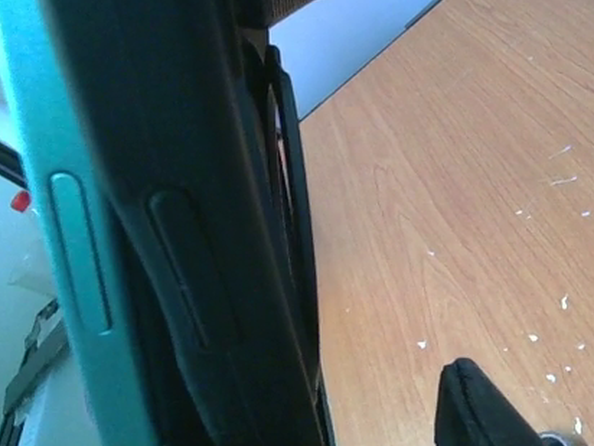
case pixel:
(186, 204)
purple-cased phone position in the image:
Purple-cased phone not visible.
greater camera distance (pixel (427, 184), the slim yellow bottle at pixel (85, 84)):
Not found.
